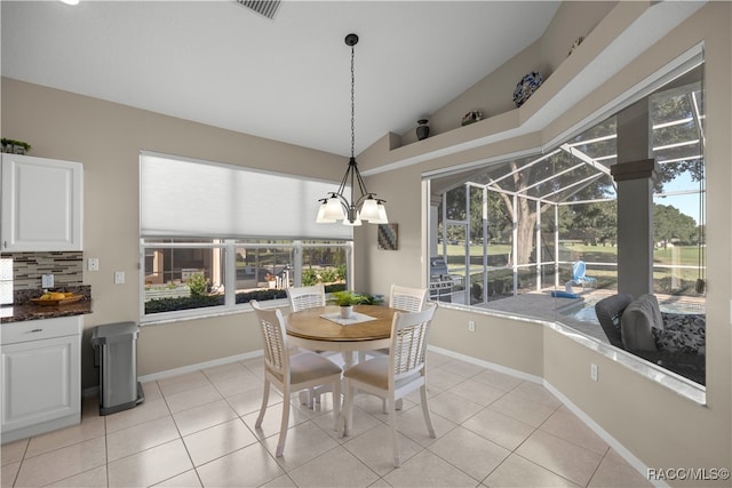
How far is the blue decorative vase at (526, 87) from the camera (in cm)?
307.2
